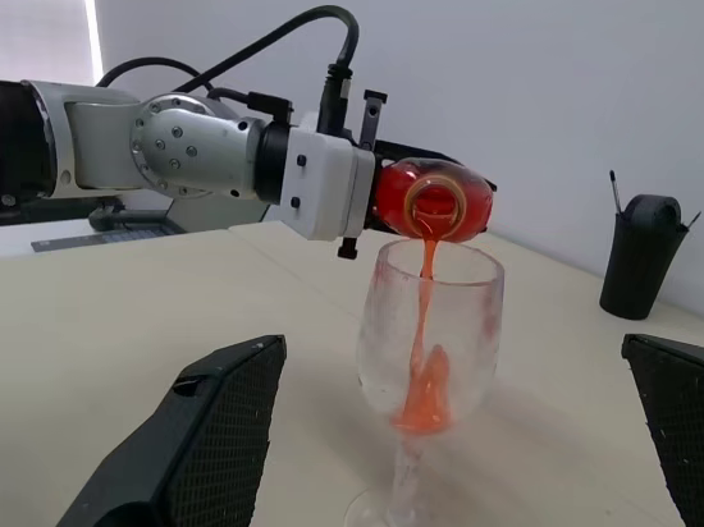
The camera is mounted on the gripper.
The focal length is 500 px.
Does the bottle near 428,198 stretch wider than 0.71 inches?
Yep.
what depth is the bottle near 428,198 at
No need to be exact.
I'd estimate 0.25 metres.
